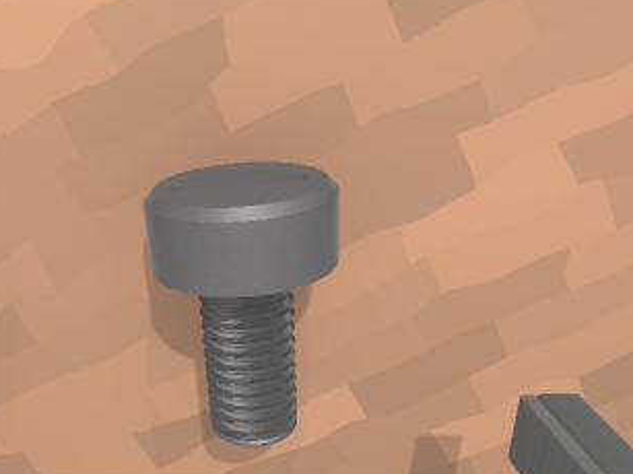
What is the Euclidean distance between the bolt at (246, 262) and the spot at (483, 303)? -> Approximately 2.3 inches
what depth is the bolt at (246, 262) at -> Approximately 3.9 inches
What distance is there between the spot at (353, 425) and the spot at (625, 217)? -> Approximately 2.5 inches
